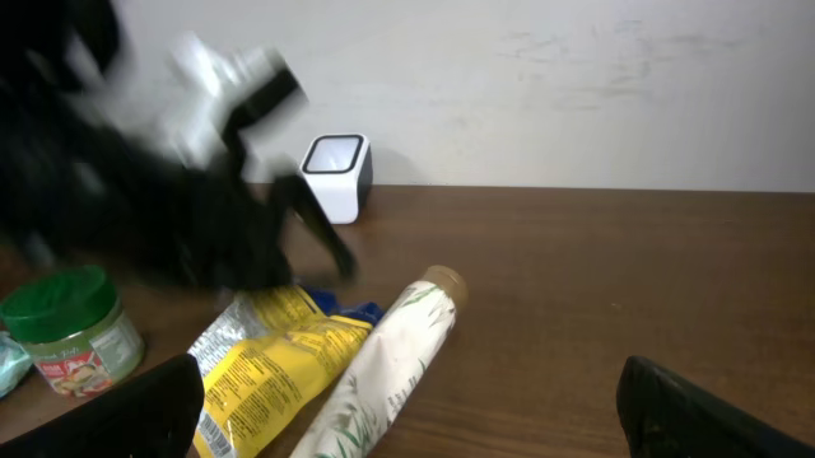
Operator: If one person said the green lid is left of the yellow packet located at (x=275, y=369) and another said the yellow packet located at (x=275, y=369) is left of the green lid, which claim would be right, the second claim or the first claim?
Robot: the first claim
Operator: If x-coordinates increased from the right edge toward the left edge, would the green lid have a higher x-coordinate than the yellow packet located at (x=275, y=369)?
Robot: yes
